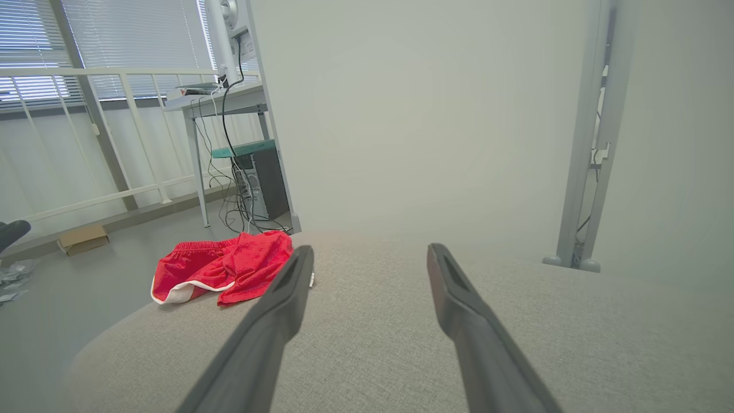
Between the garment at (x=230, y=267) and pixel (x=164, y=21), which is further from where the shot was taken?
pixel (x=164, y=21)

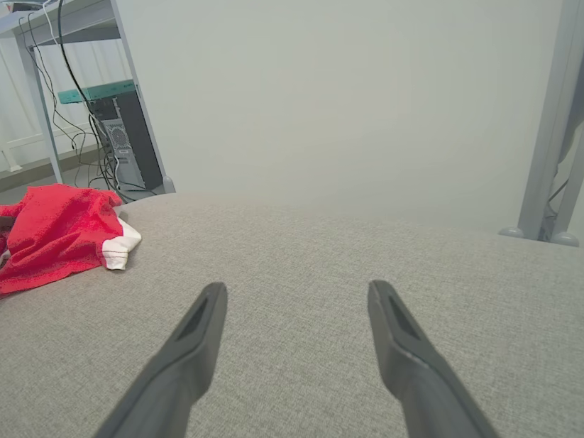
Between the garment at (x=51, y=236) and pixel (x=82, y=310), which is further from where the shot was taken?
garment at (x=51, y=236)

